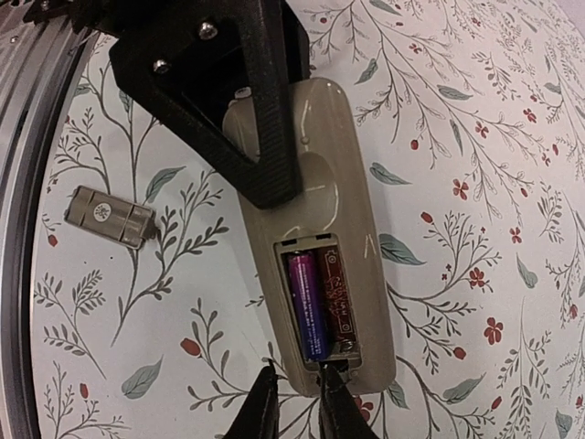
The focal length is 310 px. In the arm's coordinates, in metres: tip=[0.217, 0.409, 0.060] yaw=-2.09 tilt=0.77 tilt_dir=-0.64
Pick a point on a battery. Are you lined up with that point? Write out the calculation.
Battery: at (303, 273)
Going straight down, the gripper lands at: (290, 365)
Offset right in the picture ≈ 0.004 m
Offset up in the picture ≈ 0.037 m
Picture right, in the arm's axes = (cos(yaw), sin(yaw)) = (cos(-2.09), sin(-2.09)) = (-0.496, -0.868)
Picture up, in the arm's axes = (-sin(yaw), cos(yaw)) = (0.868, -0.496)
Move = offset right × picture right + offset up × picture up = 0.004 × (-0.496, -0.868) + 0.037 × (0.868, -0.496) = (0.030, -0.022) m
Target = tip + move = (0.217, 0.409) + (0.030, -0.022) = (0.247, 0.387) m
Length of the move = √(0.030² + (-0.022)²) = 0.037 m
Lined up (within 0.02 m)? 0.037 ≥ 0.02, so no
